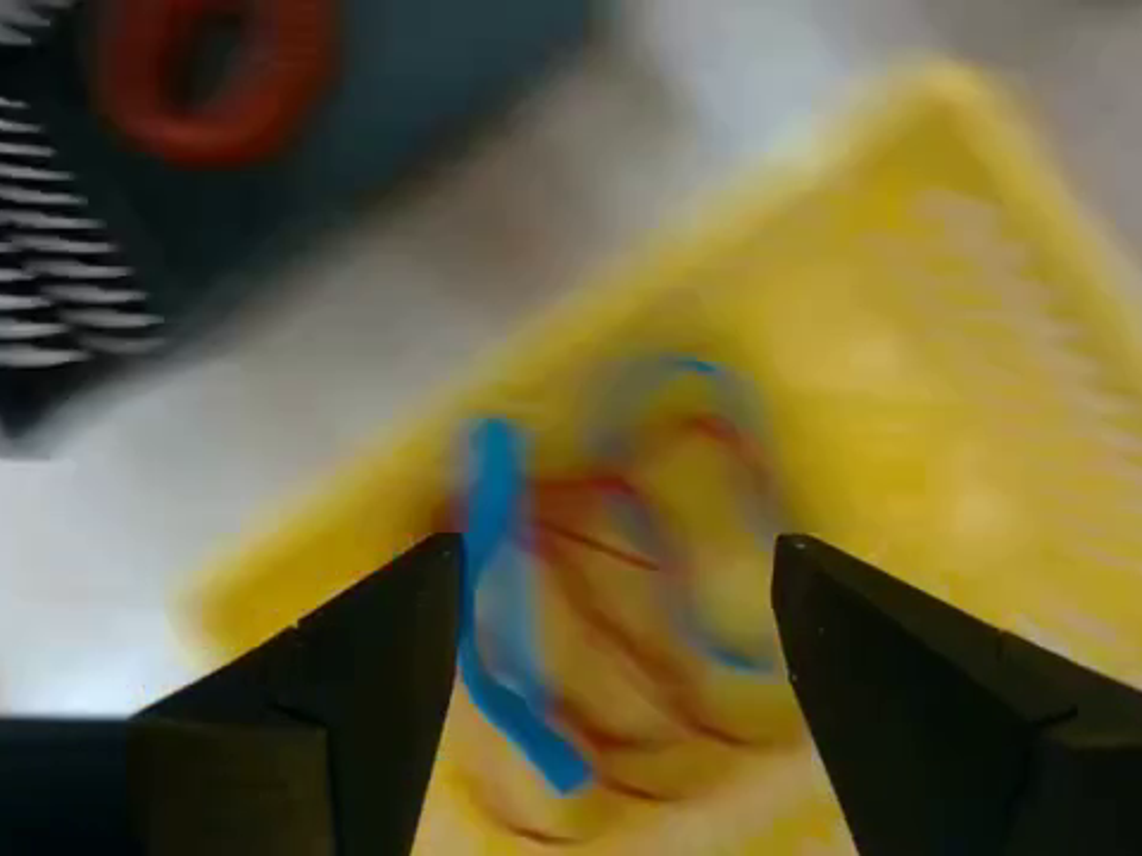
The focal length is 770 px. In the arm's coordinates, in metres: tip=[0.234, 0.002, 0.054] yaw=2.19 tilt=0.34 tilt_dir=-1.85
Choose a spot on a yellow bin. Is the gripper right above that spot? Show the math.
Yellow bin: at (1021, 310)
Where the gripper would land: (657, 490)
Error right in the image ≈ 0.072 m
Error up in the image ≈ 0.039 m
Image right, in the arm's axes = (cos(yaw), sin(yaw)) = (cos(2.19), sin(2.19)) = (-0.580, 0.814)
Image up, in the arm's axes = (-sin(yaw), cos(yaw)) = (-0.814, -0.580)
Move = error right * image right + error up * image up = 0.072 * (-0.580, 0.814) + 0.039 * (-0.814, -0.580) = (-0.074, 0.036) m
Target = tip + move = (0.234, 0.002) + (-0.074, 0.036) = (0.160, 0.038) m
Length of the move = sqrt((-0.074)^2 + 0.036^2) = 0.082 m
Lined up (within 0.02 m)? 0.082 >= 0.02, so no
